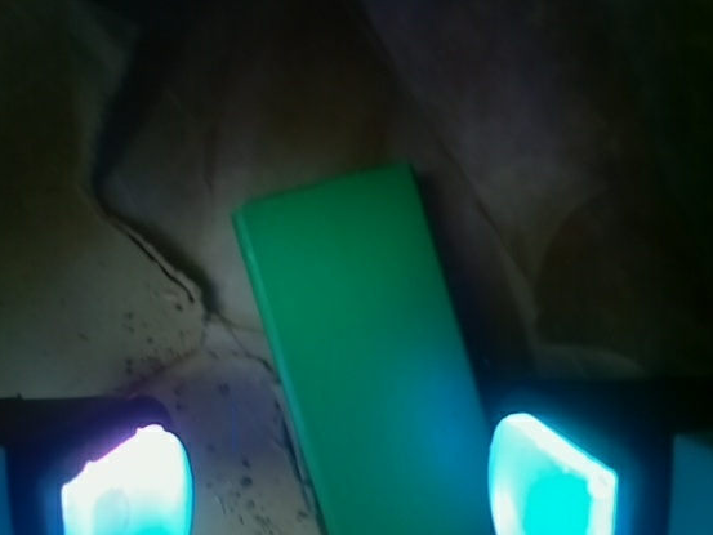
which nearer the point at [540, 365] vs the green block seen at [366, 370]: the green block seen at [366, 370]
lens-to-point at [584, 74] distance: 0.089 meters
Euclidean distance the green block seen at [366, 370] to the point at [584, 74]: 0.076 meters
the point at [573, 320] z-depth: 0.088 meters
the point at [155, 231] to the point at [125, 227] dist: 0.007 meters
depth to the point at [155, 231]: 0.085 meters
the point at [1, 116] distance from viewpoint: 0.083 meters
